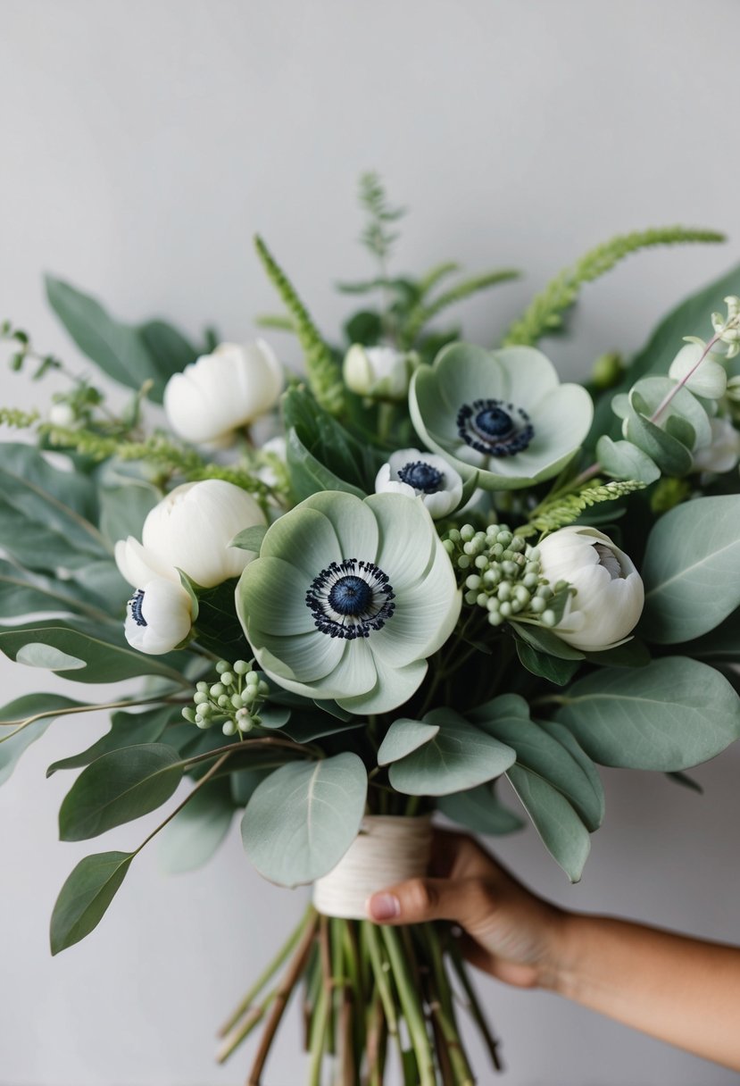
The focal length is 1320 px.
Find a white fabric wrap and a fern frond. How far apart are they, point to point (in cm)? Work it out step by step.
White fabric wrap: pixel (374, 864), depth ≈ 69.4 cm
Fern frond: pixel (590, 271), depth ≈ 71.2 cm
Offset in the image plane ≈ 33.6 cm
Depth offset = 71.2 − 69.4 = 1.8 cm
Total distance = √(offset in the image plane² + depth offset²) = √(33.6² + 1.8²) = 33.6 cm
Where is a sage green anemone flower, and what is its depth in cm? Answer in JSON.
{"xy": [350, 599], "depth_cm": 59.1}
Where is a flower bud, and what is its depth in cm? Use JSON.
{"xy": [192, 536], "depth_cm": 60.0}
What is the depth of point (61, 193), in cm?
85.0
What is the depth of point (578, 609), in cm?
57.8
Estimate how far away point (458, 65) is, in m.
0.861
